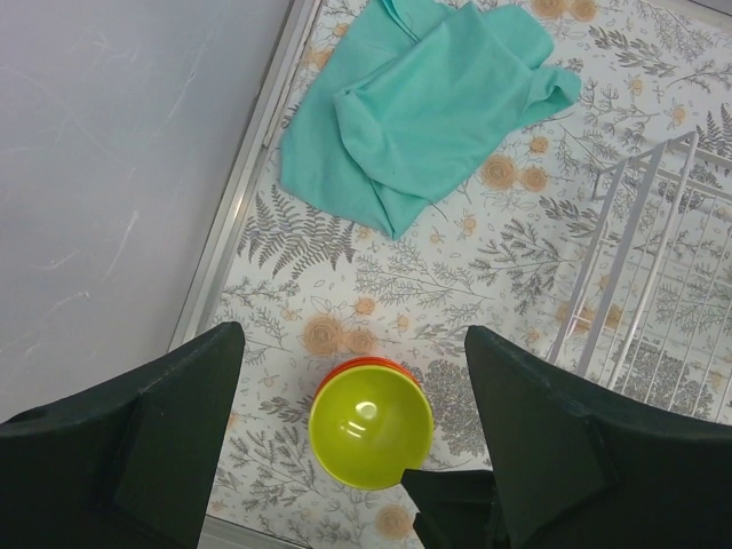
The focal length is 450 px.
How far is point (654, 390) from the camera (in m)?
0.501
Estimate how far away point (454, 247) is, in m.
0.495
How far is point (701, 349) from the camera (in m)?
0.503
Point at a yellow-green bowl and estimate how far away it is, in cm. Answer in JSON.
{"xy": [370, 426], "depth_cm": 45.0}
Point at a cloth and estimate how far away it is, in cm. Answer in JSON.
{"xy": [426, 85], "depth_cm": 46.9}
